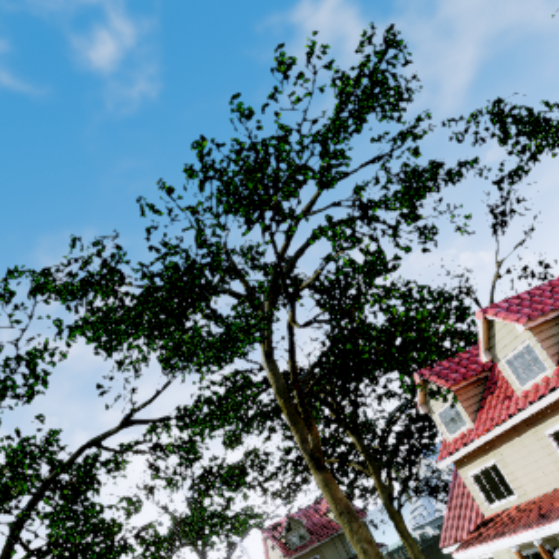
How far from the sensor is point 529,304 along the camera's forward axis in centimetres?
1817

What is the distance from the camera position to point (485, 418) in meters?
20.1

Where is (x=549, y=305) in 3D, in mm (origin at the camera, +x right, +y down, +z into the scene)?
(8355, 813, 17931)

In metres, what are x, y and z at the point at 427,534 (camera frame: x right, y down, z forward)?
(16.39, 28.14, 64.64)

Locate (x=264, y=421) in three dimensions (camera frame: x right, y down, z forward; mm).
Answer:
(-1063, 10182, 41774)

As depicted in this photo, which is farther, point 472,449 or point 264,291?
point 472,449

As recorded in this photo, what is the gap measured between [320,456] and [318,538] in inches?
1047

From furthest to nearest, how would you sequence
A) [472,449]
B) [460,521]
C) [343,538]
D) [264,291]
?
[343,538] → [460,521] → [472,449] → [264,291]

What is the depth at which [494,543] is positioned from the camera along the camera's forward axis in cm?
1840

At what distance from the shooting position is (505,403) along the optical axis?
18994 mm

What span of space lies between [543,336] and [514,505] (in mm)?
6743

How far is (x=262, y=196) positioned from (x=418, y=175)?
78.7 feet

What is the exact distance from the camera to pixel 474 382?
21787 millimetres

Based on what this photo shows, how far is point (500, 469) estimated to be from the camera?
66.4 ft

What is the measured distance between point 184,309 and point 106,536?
16346 mm

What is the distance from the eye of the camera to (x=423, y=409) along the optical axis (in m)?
23.0

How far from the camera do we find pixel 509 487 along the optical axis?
20200 millimetres

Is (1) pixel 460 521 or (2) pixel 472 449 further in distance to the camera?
(1) pixel 460 521

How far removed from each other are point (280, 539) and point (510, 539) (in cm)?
3943

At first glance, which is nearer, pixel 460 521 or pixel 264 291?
pixel 264 291

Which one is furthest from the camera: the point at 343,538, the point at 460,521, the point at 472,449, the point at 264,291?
the point at 343,538

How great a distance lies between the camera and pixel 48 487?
46.8 ft

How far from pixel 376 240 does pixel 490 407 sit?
25.6m
